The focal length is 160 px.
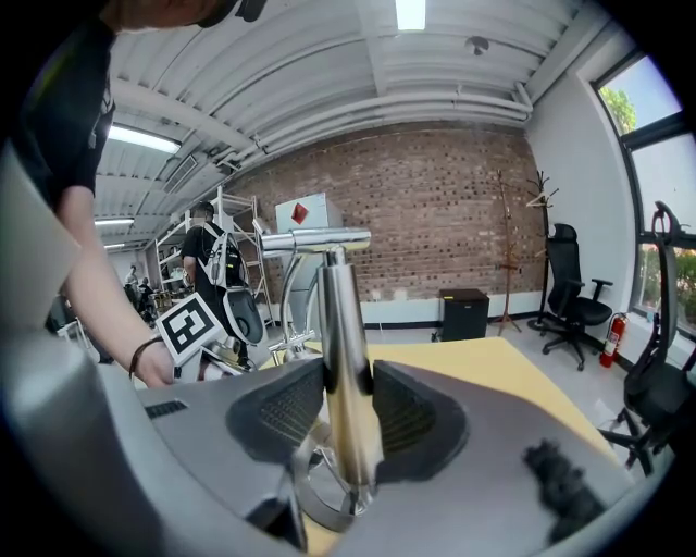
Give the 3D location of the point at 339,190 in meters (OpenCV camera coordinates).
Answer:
(-0.131, -1.097, 1.854)

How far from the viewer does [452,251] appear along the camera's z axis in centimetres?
166.5

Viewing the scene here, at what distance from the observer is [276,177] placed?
6.640 feet

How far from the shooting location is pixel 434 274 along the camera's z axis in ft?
5.791

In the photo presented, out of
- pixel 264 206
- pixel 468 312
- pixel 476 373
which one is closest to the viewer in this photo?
pixel 476 373

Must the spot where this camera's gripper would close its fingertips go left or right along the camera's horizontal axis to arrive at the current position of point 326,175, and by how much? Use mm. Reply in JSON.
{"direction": "left", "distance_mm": 294}

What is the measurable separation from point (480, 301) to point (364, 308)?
4.205ft

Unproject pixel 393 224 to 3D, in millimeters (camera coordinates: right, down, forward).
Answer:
(485, -637, 1779)

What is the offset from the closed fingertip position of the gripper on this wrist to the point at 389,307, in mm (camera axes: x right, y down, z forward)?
(490, 278, 1861)

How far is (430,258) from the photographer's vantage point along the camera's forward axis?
68.74 inches

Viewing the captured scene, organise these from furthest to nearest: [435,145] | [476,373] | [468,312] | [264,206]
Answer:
1. [264,206]
2. [435,145]
3. [468,312]
4. [476,373]

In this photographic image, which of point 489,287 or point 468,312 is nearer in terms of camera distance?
point 468,312

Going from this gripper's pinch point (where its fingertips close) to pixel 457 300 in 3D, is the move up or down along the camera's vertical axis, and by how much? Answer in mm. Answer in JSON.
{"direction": "down", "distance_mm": 129}

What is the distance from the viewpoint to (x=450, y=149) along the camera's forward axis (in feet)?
4.698

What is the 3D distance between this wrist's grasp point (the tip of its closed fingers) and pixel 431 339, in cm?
182.0

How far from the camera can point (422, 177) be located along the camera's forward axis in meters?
1.593

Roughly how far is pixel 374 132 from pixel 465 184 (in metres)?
1.264

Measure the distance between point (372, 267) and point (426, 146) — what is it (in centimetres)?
160.8

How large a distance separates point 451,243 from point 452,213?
0.333 metres

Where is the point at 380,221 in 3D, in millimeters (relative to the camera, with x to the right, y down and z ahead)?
(340, -682, 1810)

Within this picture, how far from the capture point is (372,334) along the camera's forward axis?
6.255 feet

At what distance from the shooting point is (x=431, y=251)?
1729mm

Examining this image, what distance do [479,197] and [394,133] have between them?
125.9cm

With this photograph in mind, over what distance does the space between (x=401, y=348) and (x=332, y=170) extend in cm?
215.0

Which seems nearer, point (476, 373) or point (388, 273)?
point (476, 373)

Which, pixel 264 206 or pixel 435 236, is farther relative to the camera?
pixel 264 206

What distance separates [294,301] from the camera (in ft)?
5.127
